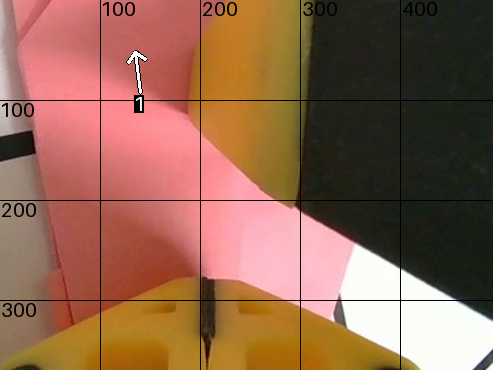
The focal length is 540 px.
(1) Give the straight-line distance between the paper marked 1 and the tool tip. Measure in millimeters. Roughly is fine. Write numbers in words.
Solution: Forty-eight millimetres.
